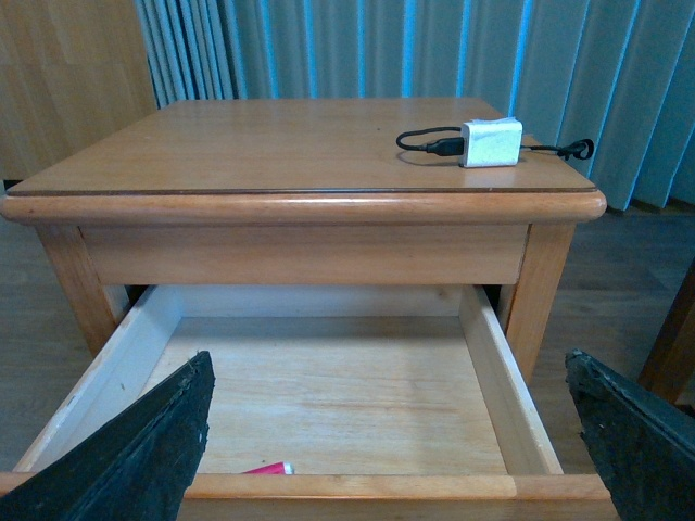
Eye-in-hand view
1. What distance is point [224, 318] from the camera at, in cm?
51.0 centimetres
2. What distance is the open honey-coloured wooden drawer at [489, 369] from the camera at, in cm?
39.4 centimetres
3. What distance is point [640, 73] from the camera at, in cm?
110.0 centimetres
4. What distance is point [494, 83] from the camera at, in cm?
115.3 centimetres
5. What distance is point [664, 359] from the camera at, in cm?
59.9 centimetres
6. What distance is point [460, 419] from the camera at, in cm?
38.6 centimetres
